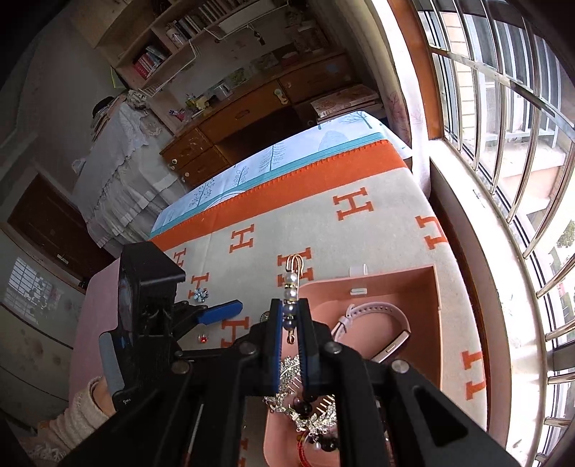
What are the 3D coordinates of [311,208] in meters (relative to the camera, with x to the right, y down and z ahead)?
(0.032, -0.054, 0.298)

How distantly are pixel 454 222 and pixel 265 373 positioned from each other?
2.762ft

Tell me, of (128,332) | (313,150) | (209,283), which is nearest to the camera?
(128,332)

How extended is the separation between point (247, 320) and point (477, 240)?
63.3cm

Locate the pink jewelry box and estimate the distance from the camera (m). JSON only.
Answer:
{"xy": [437, 316], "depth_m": 0.122}

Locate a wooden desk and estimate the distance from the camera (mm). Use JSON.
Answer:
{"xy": [252, 108], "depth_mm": 915}

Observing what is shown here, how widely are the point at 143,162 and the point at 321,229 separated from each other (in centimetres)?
139.4

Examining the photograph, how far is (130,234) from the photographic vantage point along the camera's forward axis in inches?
61.07

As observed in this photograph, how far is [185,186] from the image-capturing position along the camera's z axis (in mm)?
1384

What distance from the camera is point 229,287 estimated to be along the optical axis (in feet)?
0.97

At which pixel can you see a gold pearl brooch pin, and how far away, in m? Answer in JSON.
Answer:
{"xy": [290, 284], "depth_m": 0.132}

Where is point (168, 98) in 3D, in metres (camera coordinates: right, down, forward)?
(-0.876, -1.092, 1.153)

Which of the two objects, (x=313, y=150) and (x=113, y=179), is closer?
(x=313, y=150)

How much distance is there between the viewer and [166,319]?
4.69 inches

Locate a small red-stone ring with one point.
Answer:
[203, 338]

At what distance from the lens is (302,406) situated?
14.2 cm

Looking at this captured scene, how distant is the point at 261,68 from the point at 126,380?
164.3 centimetres

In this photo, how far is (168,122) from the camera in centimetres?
118.5

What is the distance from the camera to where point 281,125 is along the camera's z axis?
42.29 inches

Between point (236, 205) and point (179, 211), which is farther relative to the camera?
point (179, 211)

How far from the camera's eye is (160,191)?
4.058 ft
